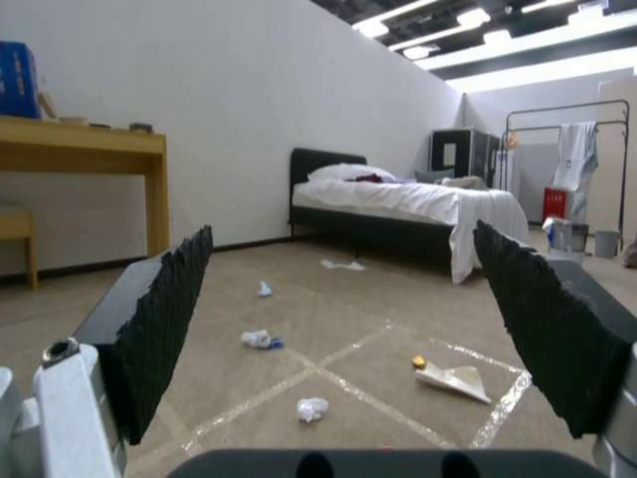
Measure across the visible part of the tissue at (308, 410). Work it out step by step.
Physical size ≈ 10.1 cm
Opposite edges: (296, 410), (327, 410)
Size in pixels = 327 - 296 = 31 px
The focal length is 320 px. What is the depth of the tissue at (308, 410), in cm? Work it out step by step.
Distance from the camera = focal length · physical size / size in pixels = 320 · 10.1 / 31 = 104.3 cm
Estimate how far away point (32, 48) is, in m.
2.111
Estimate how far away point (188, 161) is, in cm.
289.5
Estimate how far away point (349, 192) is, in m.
3.209
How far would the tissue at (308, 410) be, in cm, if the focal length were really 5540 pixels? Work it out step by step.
Distance from the camera = focal length · physical size / size in pixels = 5540 · 10.1 / 31 = 1805.0 cm
